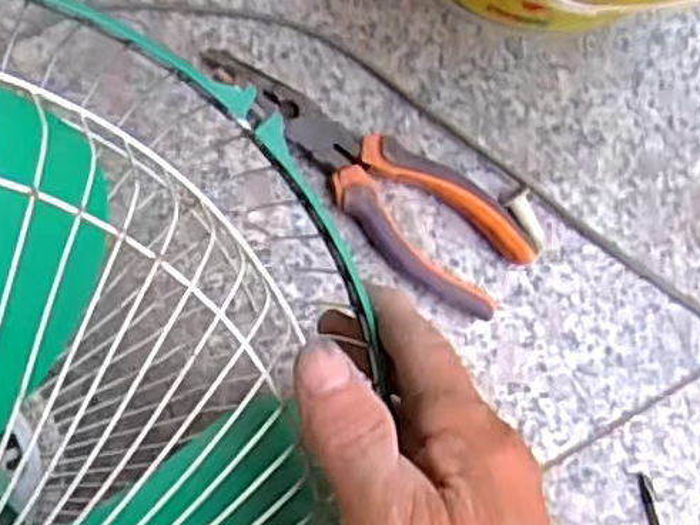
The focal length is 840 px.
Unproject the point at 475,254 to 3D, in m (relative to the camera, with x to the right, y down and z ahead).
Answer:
(0.063, -0.004, 0.422)

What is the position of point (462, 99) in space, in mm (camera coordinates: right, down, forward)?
(56, -82, 419)

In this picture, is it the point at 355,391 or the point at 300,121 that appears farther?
the point at 300,121

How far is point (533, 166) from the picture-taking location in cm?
42.5

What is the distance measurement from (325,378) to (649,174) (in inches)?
10.41

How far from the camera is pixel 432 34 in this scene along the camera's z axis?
1.368 ft

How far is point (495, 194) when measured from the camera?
0.423m

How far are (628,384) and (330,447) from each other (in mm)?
252

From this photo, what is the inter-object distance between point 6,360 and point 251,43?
195 millimetres

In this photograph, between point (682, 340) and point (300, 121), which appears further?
point (682, 340)

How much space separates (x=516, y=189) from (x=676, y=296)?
102 mm

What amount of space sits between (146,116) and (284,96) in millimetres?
67

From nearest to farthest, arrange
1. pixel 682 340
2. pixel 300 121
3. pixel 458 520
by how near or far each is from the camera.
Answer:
pixel 458 520 → pixel 300 121 → pixel 682 340

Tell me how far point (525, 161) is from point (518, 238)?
0.143 ft

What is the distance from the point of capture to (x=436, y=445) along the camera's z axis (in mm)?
244

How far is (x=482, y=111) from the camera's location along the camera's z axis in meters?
0.421

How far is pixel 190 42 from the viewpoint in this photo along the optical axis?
1.313 ft

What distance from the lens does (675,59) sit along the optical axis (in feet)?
1.419

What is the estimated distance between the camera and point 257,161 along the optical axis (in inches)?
16.10

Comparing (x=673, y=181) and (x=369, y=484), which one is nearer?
(x=369, y=484)

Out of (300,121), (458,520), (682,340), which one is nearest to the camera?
(458,520)

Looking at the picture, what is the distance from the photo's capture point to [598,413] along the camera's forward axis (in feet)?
1.421

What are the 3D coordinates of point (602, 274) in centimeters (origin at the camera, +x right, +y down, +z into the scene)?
(12.9, 0.6, 43.1)
